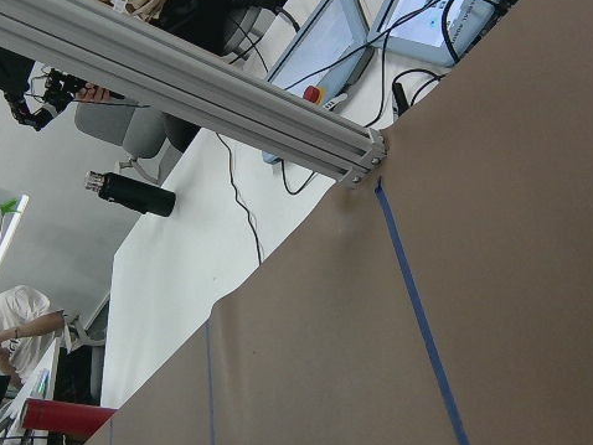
For my depth test, please say which of pixel x=338, y=303 and pixel x=454, y=246 is the farther object. Format: JSON

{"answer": "pixel x=338, y=303"}

Of pixel x=16, y=27 and pixel x=452, y=20, which is a longer way from the camera? Format: JSON

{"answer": "pixel x=452, y=20"}

What's the distance from my viewpoint to pixel x=341, y=77 in mm? Format: JSON

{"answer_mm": 903}

Let me know the depth of pixel x=500, y=368. (Unit: mm) Format: JSON

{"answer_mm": 447}

Where along the depth axis is pixel x=529, y=175, counting from the camera in mm? Format: JSON

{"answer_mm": 473}

Say how far pixel x=341, y=77 is from pixel x=500, y=368. (Unit: mm) Format: JSON

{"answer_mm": 575}

Using depth, how far is pixel x=16, y=27 from pixel x=529, y=175 in mm? Format: JSON

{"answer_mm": 433}

